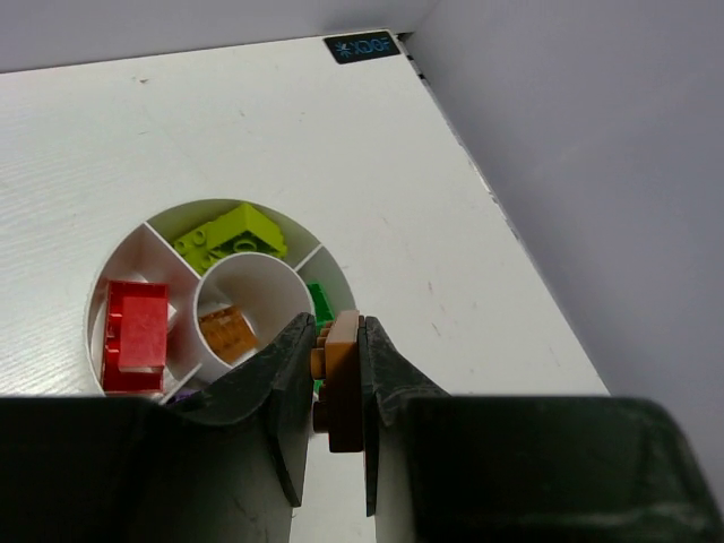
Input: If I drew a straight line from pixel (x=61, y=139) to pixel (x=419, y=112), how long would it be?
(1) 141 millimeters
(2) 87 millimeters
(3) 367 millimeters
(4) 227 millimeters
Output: (3)
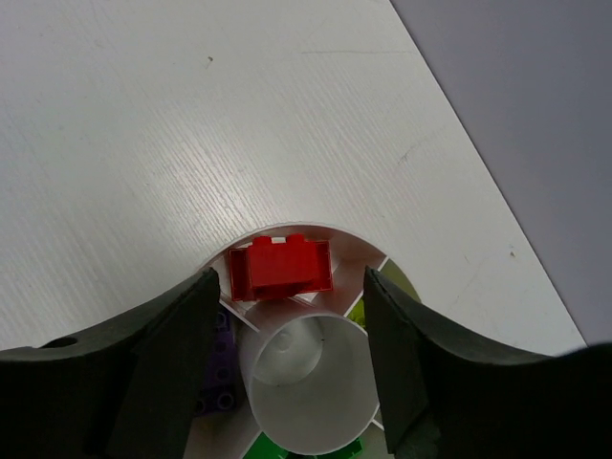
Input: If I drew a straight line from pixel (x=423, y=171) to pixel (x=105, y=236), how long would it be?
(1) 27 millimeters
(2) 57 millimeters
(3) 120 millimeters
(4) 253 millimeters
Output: (4)
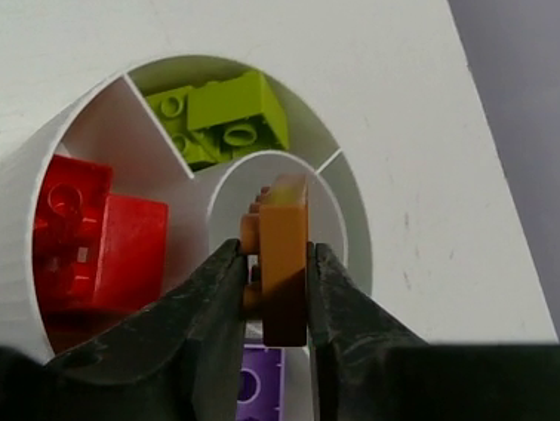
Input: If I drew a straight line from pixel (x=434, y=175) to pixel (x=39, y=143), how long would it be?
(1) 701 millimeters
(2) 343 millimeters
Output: (2)
